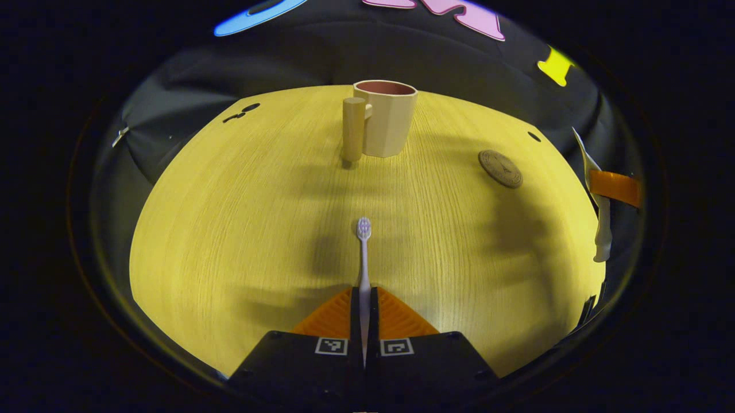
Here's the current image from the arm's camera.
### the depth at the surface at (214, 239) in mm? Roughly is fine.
155 mm.

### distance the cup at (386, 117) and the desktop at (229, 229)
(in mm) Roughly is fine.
226 mm.

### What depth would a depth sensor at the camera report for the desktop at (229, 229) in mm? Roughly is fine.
164 mm.

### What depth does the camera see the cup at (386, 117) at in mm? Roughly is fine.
180 mm.

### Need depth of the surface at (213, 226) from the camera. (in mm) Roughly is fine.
164 mm.

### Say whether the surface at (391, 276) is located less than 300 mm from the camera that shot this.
Yes.

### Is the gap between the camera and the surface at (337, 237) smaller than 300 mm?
Yes.

